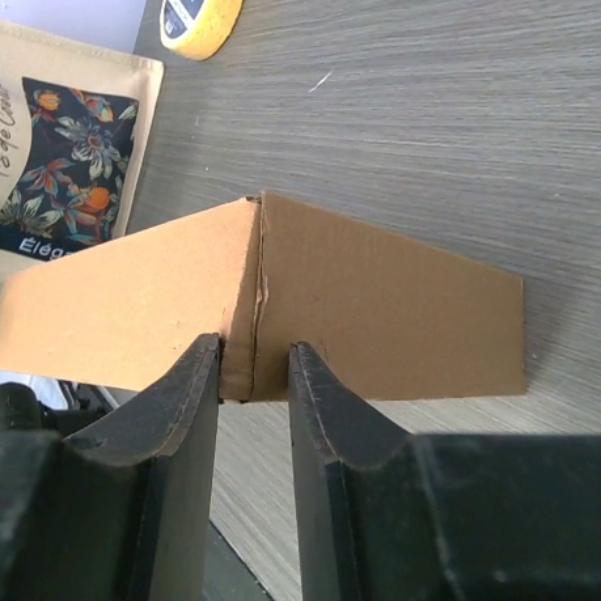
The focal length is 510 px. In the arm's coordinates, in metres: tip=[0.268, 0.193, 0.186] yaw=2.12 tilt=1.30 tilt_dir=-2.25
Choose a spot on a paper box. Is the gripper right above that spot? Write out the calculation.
Paper box: pixel (411, 320)
Spot straight below the gripper: (501, 380)
Offset right in the picture ≈ 0.009 m (measured parallel to the ground, though from here the point appears left of the landing spot)
Offset up in the picture ≈ 0.015 m
Picture right, in the arm's axes = (cos(yaw), sin(yaw)) = (cos(2.12), sin(2.12)) = (-0.522, 0.853)
Picture up, in the arm's axes = (-sin(yaw), cos(yaw)) = (-0.853, -0.522)
Move = offset right × picture right + offset up × picture up = 0.009 × (-0.522, 0.853) + 0.015 × (-0.853, -0.522) = (-0.017, 0.000) m
Target = tip + move = (0.268, 0.193) + (-0.017, 0.000) = (0.251, 0.193) m
Distance to move = √((-0.017)² + 0.000²) = 0.017 m
Lined up (within 0.02 m)? 0.017 < 0.02, so yes
